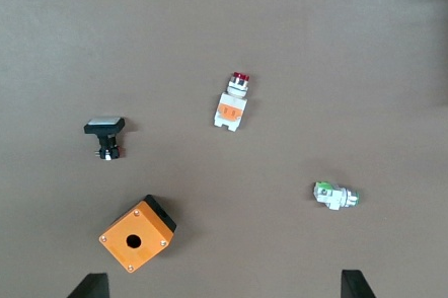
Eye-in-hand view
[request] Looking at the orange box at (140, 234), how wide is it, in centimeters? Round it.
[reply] About 10cm, judging by the image.
